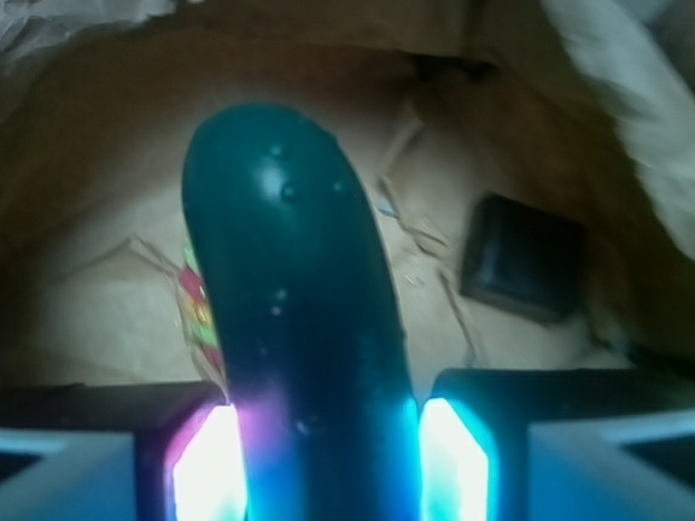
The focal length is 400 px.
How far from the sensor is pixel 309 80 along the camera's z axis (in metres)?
0.185

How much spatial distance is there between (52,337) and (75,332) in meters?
0.010

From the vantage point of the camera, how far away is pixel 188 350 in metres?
0.161

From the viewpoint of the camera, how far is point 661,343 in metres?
0.164

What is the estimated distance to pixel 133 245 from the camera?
164 mm

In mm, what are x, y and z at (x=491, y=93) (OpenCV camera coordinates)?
(68, -79, 190)

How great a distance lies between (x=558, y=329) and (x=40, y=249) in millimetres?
234

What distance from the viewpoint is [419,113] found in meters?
0.194

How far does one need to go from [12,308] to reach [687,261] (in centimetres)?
23.4

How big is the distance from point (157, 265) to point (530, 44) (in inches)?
6.09

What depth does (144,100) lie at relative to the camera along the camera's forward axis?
0.527 ft

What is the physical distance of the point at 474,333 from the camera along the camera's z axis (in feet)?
0.599

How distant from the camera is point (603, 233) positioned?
0.183m

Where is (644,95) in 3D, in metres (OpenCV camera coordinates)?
(0.068, -0.037, 0.089)

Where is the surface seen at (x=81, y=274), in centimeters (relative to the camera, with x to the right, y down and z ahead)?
(-11.4, 0.6, 15.9)

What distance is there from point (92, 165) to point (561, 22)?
17.2 centimetres

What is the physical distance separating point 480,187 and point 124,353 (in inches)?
6.96

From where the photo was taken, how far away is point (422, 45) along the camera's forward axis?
13.8cm
